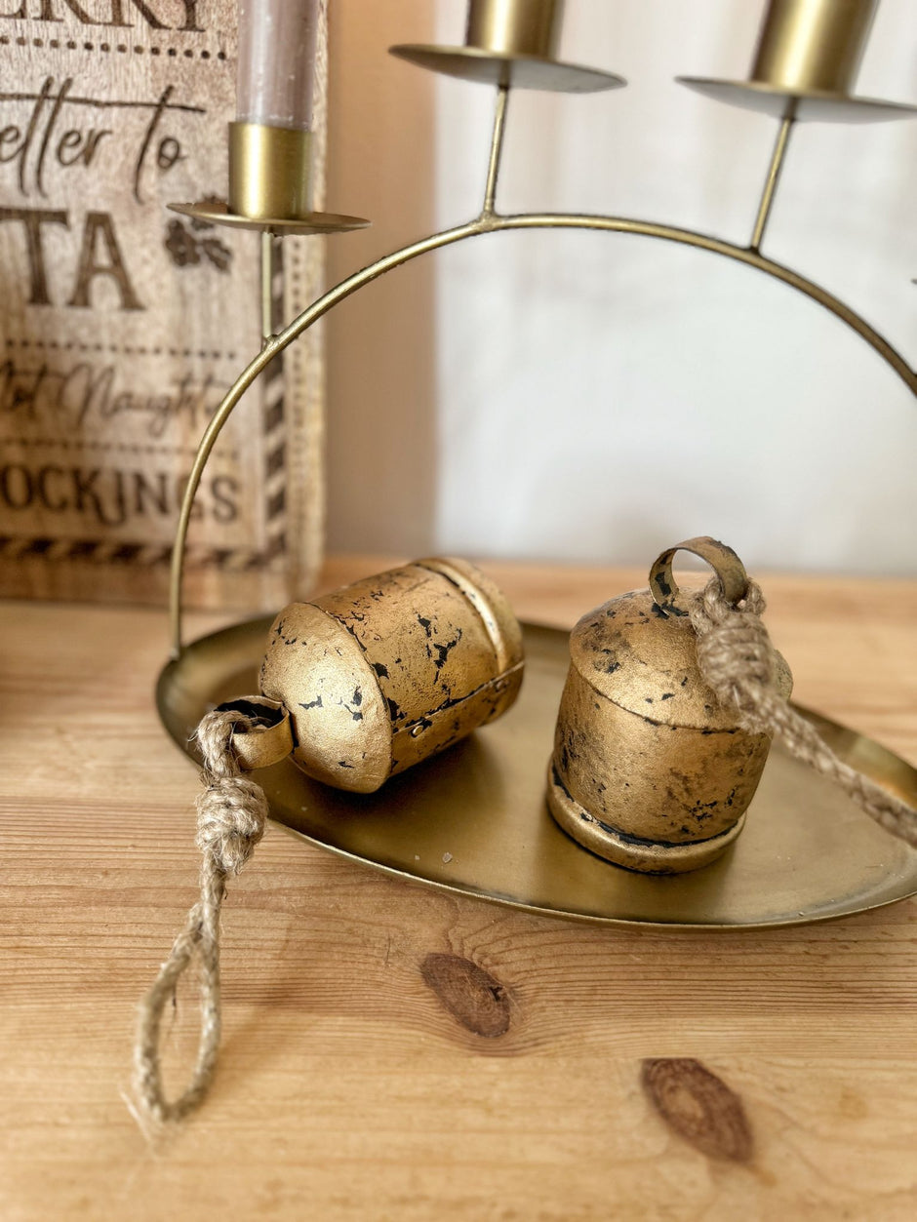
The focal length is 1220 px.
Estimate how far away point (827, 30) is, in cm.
32.6
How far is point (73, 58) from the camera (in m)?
0.452
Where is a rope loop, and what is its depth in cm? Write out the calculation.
Pixel: (199, 932)
Endpoints: (155, 1126), (240, 713)
Size in the image = sqrt((240 - 155)^2 + (1126 - 713)^2) = 422 px
Real size ≈ 12.4 cm
Depth = focal length * real size / size in the image = 1220 * 12.4 / 422 = 35.8 cm
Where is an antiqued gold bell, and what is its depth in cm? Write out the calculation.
Pixel: (653, 730)
Endpoints: (648, 873), (662, 552)
Size in the image = sqrt((662 - 648)^2 + (873 - 552)^2) = 321 px
Real size ≈ 9.8 cm
Depth = focal length * real size / size in the image = 1220 * 9.8 / 321 = 37.2 cm
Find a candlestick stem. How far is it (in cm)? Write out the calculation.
Pixel: (772, 181)
Endpoints: (756, 253), (791, 110)
Size in the image = sqrt((791 - 756)^2 + (253 - 110)^2) = 147 px
Real size ≈ 4.4 cm
Depth = focal length * real size / size in the image = 1220 * 4.4 / 147 = 36.5 cm
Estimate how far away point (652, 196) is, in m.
0.519
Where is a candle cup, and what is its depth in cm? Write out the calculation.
Pixel: (269, 172)
Endpoints: (259, 124), (280, 218)
Size in the image = sqrt((280 - 259)^2 + (218 - 124)^2) = 96 px
Real size ≈ 3.0 cm
Depth = focal length * real size / size in the image = 1220 * 3.0 / 96 = 38.1 cm
